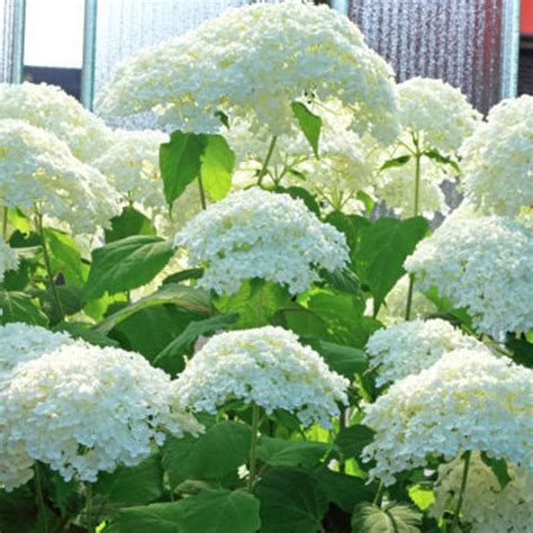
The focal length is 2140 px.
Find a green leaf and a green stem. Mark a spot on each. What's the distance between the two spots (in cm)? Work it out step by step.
Green leaf: pixel (159, 299), depth ~ 248.9 cm
Green stem: pixel (48, 264), depth ~ 267.7 cm
Offset in the image plane ~ 15.3 cm
Depth offset = 267.7 - 248.9 = 18.8 cm
Distance = sqrt(offset in the image plane**2 + depth offset**2) = sqrt(15.3**2 + 18.8**2) = 24.2 cm
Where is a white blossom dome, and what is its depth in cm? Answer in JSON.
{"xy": [263, 376], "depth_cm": 215.5}
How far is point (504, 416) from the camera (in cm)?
215.9
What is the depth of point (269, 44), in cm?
260.5
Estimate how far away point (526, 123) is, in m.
2.78
